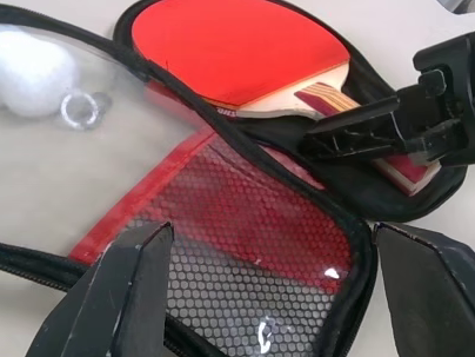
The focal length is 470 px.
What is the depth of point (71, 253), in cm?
20.1
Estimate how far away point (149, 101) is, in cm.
29.5
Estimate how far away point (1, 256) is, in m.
0.17
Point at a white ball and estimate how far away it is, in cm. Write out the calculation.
Position in the image: (15, 77)
Edges: (17, 113), (51, 43)
Size in pixels = √((51 - 17)² + (113 - 43)²) = 78 px
True size ≈ 4.7 cm
Distance from the camera = focal length · true size / size in pixels = 470 · 4.7 / 78 = 28.3 cm
